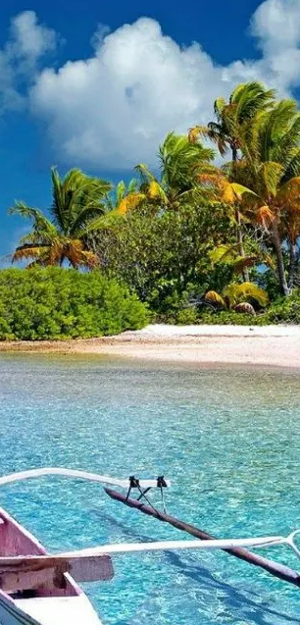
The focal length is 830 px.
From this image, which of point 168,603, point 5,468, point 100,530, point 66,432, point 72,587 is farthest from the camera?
point 66,432

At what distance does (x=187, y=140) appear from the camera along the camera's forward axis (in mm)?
35129

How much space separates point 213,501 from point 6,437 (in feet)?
13.2

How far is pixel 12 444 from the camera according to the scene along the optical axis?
9949 millimetres

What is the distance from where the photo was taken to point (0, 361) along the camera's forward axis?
2053cm

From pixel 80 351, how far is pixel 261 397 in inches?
391

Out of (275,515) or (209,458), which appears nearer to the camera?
(275,515)

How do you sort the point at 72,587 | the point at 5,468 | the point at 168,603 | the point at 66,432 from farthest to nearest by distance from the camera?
1. the point at 66,432
2. the point at 5,468
3. the point at 168,603
4. the point at 72,587

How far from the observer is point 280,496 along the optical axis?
7.33 m

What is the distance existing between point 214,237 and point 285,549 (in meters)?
23.5

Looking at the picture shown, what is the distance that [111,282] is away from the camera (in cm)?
2677

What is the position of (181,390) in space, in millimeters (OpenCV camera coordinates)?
(556, 1347, 14625)

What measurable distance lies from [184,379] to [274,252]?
15.7 meters

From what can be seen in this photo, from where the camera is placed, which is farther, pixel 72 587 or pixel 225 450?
pixel 225 450

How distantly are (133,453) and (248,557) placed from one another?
466 centimetres

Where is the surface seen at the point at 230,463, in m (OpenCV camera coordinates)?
(0.83, 1.55, 8.67)

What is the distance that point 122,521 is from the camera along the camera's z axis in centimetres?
675

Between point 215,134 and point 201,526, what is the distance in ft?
84.6

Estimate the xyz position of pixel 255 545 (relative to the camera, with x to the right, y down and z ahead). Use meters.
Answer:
(0.53, 1.16, 4.23)

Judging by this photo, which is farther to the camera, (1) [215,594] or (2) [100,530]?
(2) [100,530]

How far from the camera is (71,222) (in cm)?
3500

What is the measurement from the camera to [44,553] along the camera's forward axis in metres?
4.20

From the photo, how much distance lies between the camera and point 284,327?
24.3 meters
